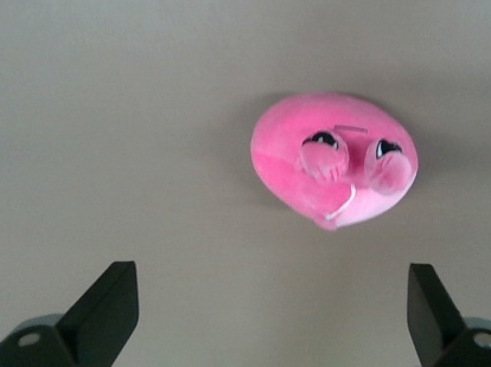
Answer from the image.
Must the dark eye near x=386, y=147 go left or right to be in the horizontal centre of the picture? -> Left
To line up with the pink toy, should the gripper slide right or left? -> Right
